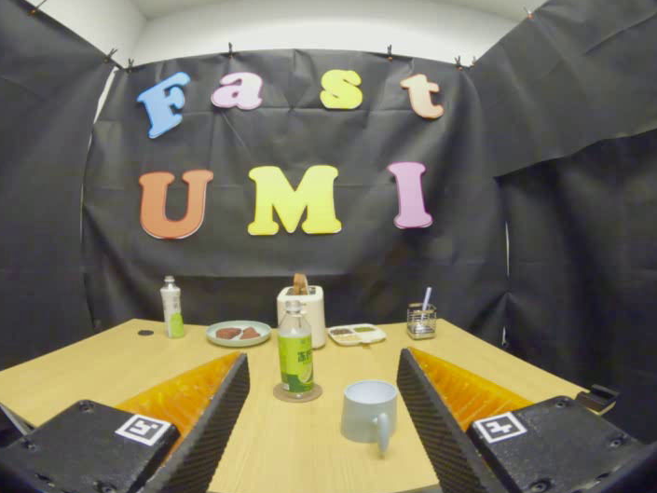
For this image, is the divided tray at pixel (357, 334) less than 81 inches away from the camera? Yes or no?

yes

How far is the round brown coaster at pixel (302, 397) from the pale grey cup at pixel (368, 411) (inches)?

about 7.9 inches

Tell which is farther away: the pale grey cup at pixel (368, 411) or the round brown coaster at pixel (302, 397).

the round brown coaster

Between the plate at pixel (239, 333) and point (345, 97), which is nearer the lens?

the plate at pixel (239, 333)

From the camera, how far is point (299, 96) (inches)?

about 45.1 inches

